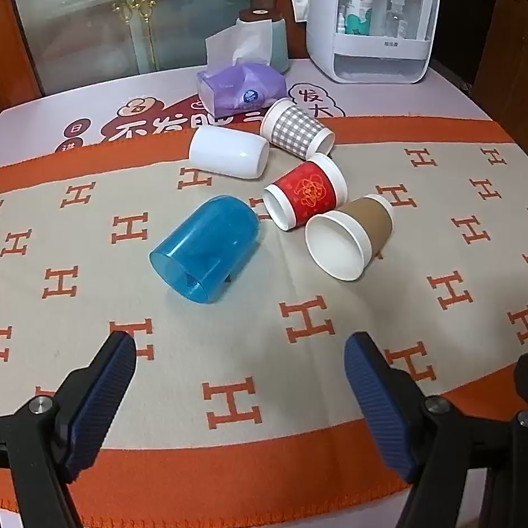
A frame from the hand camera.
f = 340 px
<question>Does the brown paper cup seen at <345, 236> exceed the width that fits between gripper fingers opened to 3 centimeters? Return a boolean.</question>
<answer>true</answer>
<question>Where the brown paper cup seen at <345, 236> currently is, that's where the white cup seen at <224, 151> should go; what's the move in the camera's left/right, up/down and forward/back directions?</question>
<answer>13.2 centimeters right, 11.7 centimeters down, 10.8 centimeters back</answer>
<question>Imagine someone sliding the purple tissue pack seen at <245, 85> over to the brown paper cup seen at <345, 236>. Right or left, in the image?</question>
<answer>right</answer>
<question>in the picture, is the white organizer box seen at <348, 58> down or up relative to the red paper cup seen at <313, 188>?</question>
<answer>up</answer>
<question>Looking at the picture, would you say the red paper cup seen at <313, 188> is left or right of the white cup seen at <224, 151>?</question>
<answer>right</answer>
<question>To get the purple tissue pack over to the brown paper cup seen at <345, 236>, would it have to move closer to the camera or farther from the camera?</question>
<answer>closer</answer>
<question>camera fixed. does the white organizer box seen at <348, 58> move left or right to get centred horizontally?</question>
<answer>left</answer>
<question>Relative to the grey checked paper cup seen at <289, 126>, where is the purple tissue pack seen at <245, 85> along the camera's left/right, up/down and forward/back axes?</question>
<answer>6.2 centimeters left, 11.5 centimeters up, 10.1 centimeters forward</answer>
